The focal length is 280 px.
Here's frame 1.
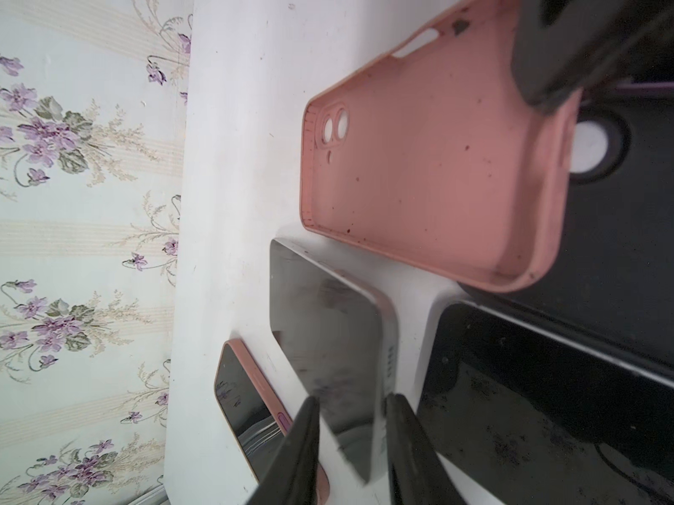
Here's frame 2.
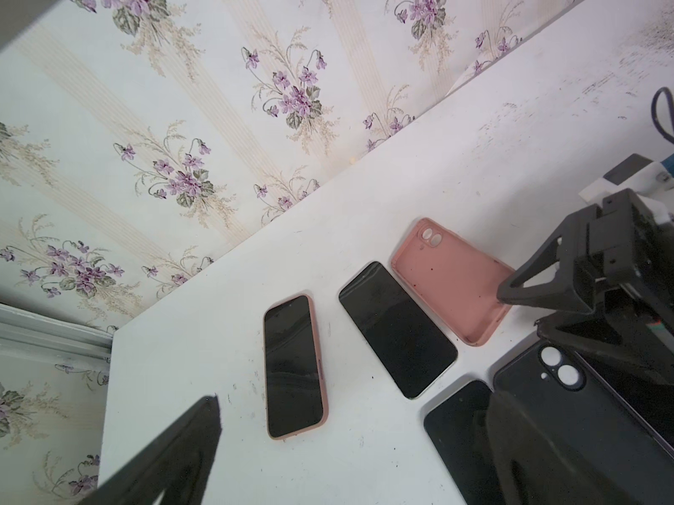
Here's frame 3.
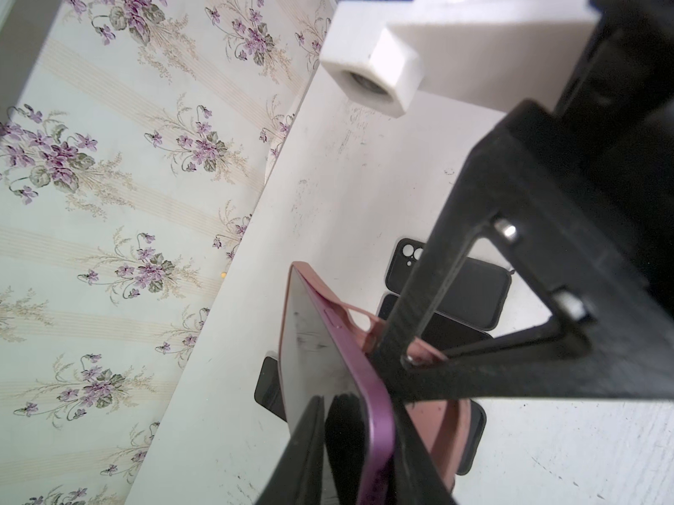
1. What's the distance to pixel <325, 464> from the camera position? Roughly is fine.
about 3 inches
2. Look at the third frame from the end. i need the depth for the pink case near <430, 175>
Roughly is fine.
about 4 inches
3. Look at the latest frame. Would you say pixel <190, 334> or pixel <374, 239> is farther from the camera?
pixel <190, 334>
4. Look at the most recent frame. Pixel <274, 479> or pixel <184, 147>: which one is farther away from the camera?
pixel <184, 147>
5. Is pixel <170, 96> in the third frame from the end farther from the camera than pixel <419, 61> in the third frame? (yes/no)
yes
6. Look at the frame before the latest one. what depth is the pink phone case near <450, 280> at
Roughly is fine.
about 13 inches
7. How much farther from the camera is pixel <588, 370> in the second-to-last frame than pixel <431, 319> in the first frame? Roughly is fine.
4 inches
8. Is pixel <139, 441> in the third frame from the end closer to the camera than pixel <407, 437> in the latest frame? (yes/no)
no
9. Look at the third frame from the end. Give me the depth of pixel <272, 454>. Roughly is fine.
about 9 inches
